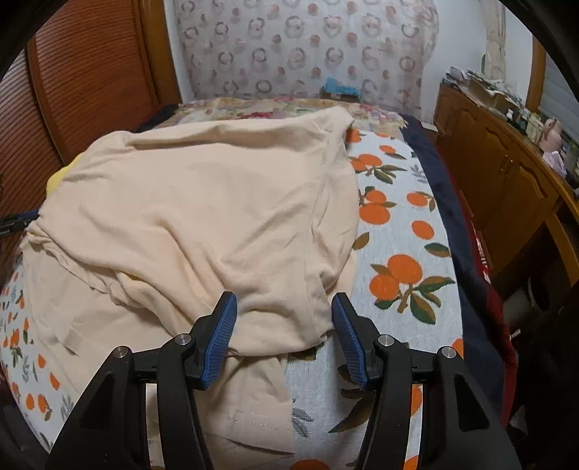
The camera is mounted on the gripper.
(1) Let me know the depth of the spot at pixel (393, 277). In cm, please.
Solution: Approx. 13.7 cm
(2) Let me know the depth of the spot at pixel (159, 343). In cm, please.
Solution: Approx. 10.8 cm
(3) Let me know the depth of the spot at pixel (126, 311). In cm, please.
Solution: Approx. 12.4 cm
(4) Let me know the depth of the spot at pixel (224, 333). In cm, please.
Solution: Approx. 9.4 cm
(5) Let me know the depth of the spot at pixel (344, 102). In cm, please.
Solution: Approx. 112.1 cm
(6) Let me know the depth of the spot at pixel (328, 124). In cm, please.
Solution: Approx. 21.1 cm
